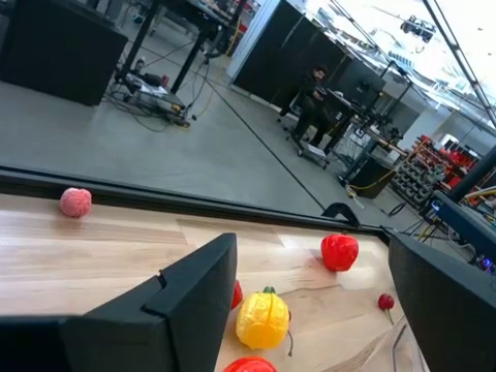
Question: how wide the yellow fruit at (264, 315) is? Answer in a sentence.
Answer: A grasp on the yellow fruit at (264, 315) requires a jaw opening of about 1.8 inches.

